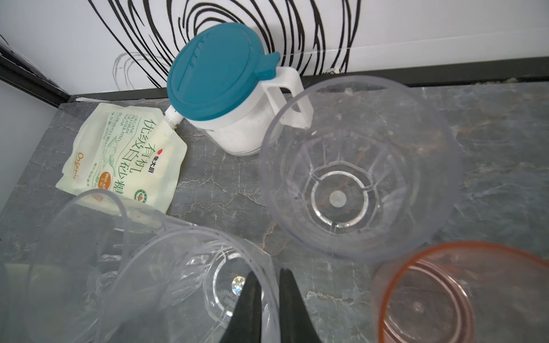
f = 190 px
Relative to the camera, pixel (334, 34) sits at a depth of 20 cm.
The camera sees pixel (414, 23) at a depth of 18 cm.
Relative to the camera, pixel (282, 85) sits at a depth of 14 cm.
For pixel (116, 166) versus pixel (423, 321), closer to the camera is pixel (423, 321).
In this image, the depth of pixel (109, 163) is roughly 25 cm.
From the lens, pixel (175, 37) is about 25 cm away.
